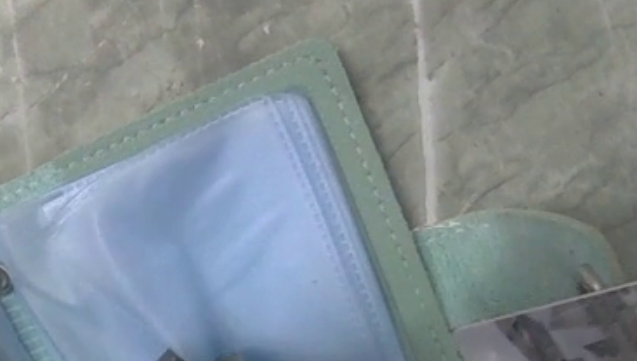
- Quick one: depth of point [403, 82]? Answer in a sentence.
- As far as I can tell, point [403, 82] is 15.0 centimetres from the camera.
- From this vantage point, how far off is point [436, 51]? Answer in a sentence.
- The camera sees point [436, 51] at a depth of 15.0 centimetres.
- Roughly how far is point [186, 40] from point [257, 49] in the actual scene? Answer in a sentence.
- From point [186, 40] to point [257, 49] it is 1.4 centimetres.
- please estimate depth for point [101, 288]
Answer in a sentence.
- Point [101, 288] is at a depth of 14.4 centimetres.
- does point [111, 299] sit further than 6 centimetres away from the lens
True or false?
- True.
